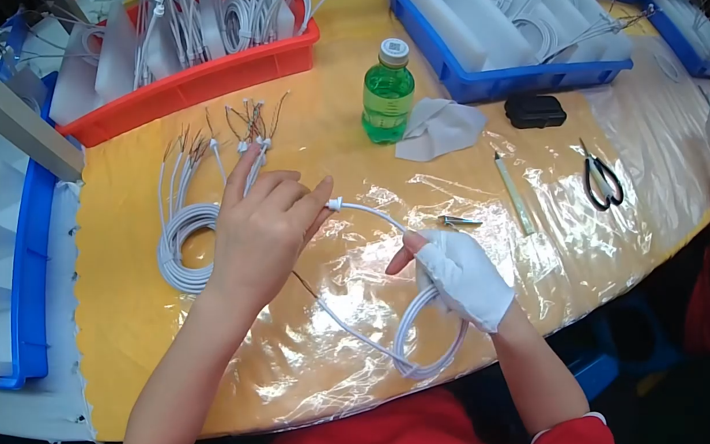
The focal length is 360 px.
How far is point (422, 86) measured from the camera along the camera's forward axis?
0.51 m

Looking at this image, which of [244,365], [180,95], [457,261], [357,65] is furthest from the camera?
[357,65]

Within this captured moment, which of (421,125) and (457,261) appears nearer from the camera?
(457,261)

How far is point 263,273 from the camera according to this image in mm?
249

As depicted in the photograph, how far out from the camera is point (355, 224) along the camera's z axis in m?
0.43

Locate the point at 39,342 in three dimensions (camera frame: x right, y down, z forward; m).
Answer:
(-0.436, 0.171, 0.331)

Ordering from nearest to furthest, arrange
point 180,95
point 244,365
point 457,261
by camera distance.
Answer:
1. point 457,261
2. point 244,365
3. point 180,95

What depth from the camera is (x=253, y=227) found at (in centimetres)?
24.2

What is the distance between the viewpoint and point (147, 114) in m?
0.46

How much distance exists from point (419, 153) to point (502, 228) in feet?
0.47

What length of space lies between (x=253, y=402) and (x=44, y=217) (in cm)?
44.1

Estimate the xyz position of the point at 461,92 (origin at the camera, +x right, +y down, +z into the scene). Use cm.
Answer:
(15.9, -18.4, 47.6)

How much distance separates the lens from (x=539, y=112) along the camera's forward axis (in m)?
0.48

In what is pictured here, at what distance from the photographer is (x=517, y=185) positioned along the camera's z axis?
45.0cm

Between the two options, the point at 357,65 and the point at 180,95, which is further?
the point at 357,65

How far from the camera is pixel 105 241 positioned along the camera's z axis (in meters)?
0.40

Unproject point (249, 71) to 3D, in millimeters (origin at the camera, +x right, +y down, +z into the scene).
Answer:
(-146, -221, 470)

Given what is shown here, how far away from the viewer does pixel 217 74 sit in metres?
0.45

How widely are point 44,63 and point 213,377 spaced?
88.3 centimetres

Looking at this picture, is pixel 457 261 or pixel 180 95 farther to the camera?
pixel 180 95

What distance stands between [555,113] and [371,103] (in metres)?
0.32

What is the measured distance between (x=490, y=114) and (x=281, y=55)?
31.7 centimetres

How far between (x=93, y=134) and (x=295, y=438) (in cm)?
53.1
